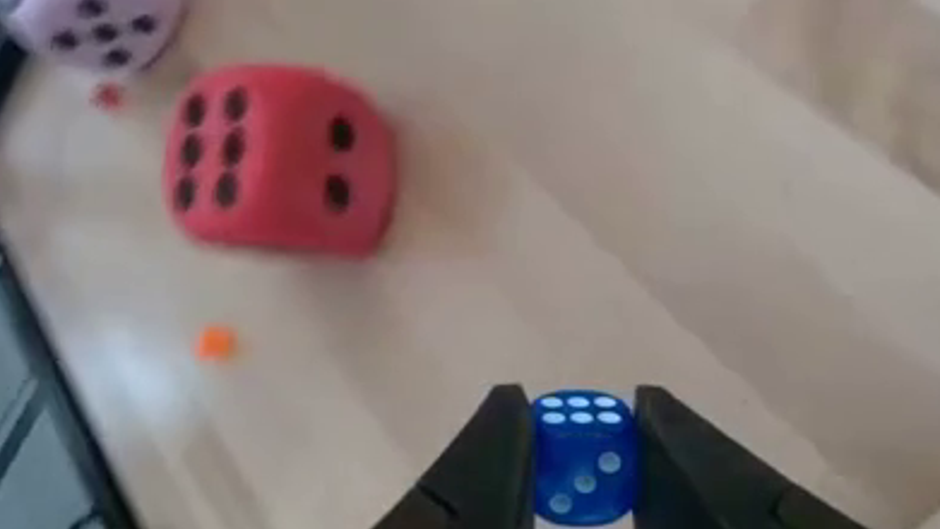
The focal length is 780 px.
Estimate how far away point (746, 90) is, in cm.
30.3
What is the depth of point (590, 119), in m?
0.339
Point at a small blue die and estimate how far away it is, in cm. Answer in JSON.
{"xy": [582, 421], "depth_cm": 10.1}
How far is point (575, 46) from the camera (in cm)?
34.6
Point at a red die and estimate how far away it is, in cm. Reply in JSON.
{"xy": [280, 152], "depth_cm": 33.4}
